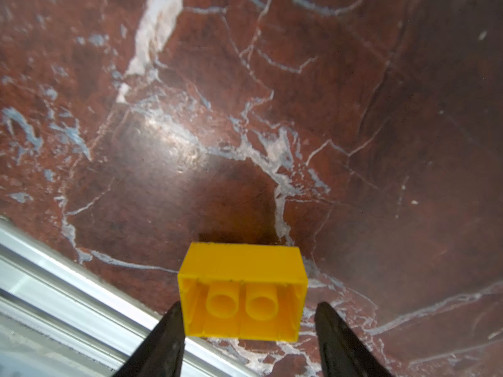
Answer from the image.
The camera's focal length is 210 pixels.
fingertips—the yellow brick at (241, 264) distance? It's 2.3 centimeters.
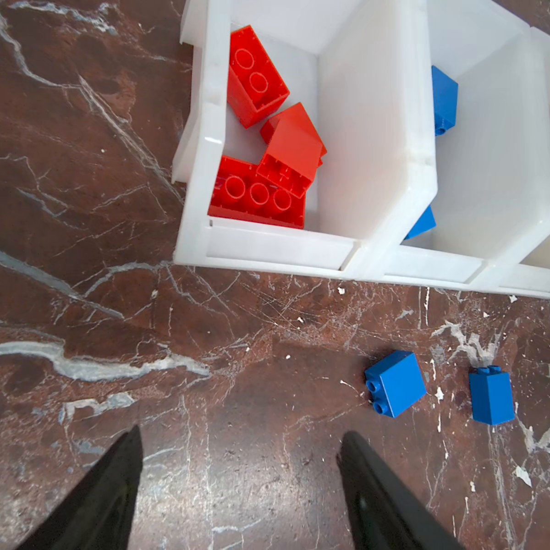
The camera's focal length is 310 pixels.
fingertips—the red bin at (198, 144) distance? It's 10.4 centimeters.
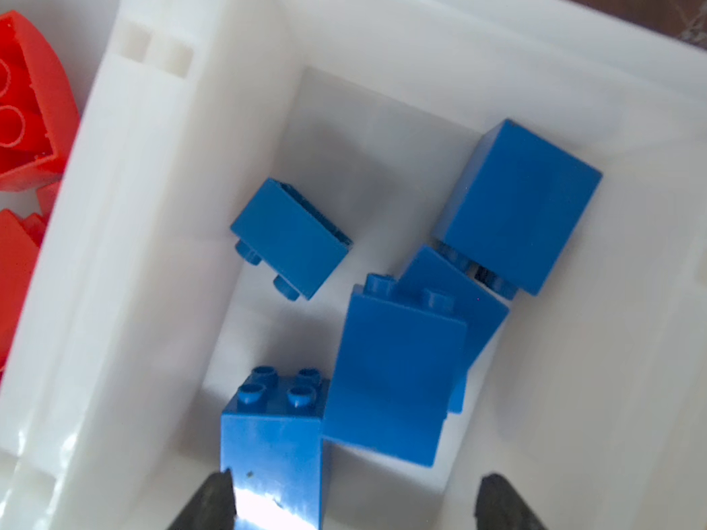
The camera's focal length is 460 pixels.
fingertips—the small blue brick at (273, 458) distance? It's 5.2 centimeters.
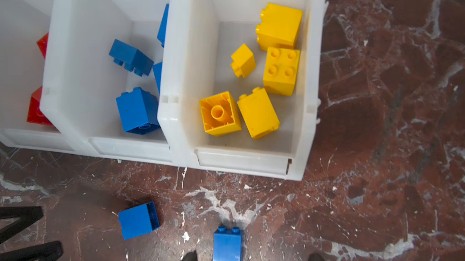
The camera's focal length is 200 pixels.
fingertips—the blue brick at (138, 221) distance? It's 19.6 centimeters.
